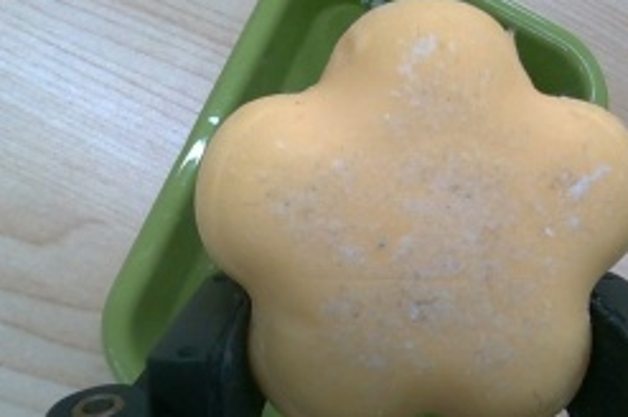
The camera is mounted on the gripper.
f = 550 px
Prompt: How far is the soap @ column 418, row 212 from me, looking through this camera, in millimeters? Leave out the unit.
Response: 74

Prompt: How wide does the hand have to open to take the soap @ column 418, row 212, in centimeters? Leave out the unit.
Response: 6

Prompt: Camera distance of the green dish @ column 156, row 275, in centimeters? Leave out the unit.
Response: 12

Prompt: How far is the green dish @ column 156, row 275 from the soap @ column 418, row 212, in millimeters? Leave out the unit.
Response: 72

